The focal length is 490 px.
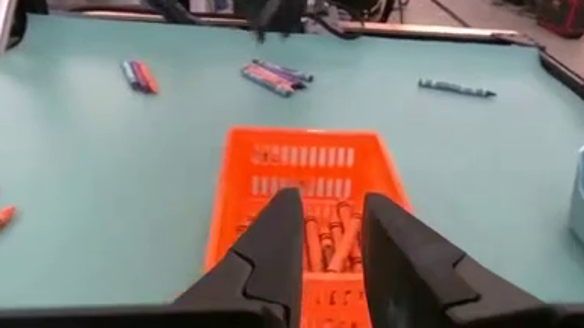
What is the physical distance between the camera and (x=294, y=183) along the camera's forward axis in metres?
0.365

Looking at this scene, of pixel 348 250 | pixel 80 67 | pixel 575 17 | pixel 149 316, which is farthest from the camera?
pixel 575 17

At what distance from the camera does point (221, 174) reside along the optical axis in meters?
0.300

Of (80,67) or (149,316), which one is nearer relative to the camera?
(149,316)

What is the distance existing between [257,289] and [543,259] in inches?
12.96

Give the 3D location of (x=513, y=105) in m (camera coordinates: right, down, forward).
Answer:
(0.252, -0.068, 0.554)

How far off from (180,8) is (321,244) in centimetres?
48.8

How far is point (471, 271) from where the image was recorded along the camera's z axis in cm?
7.0

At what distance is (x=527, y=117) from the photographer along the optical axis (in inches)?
20.83

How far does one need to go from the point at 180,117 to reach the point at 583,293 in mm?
364

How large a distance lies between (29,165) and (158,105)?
0.144m

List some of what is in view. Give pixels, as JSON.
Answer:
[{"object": "orange tray", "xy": [312, 213]}]

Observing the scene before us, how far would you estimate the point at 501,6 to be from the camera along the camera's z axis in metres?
4.152

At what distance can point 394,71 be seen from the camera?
619 millimetres

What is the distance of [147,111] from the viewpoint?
1.608ft

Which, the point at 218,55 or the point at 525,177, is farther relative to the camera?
the point at 218,55

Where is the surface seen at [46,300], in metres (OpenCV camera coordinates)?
(-0.141, 0.078, 0.285)

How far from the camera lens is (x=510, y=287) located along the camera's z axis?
0.217ft
